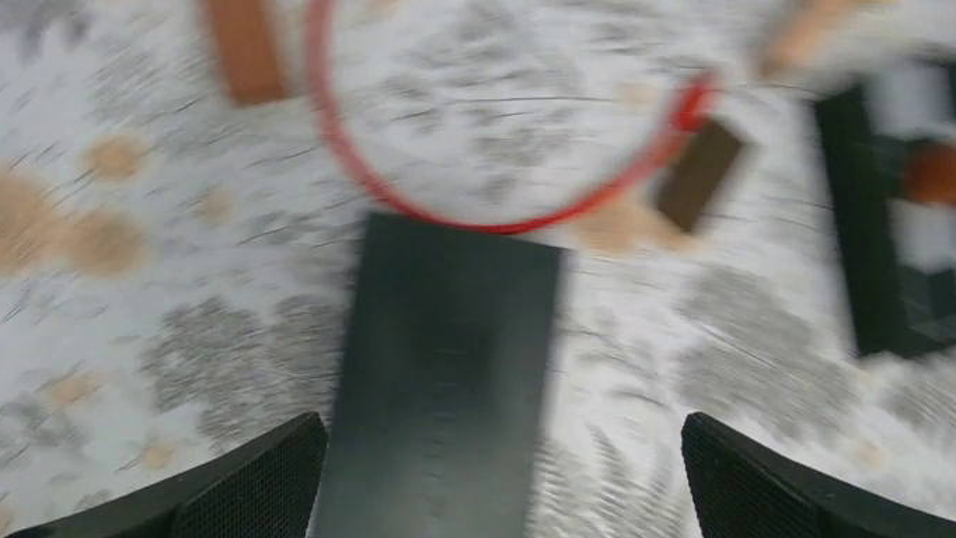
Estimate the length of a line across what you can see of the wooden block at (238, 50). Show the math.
Actual size ~ 2.6 cm
Edge pixels: (218, 54), (275, 44)
Apparent size = sqrt((275 - 218)**2 + (54 - 44)**2) = 58 px
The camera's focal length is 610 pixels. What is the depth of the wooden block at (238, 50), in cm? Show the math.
Distance = focal length * actual size / apparent size = 610 * 2.6 / 58 = 27.3 cm
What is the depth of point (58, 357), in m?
0.265
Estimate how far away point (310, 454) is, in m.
0.137
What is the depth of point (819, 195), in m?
0.351
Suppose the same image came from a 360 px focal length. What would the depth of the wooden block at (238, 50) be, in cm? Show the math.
Distance = focal length * actual size / apparent size = 360 * 2.6 / 58 = 16.1 cm
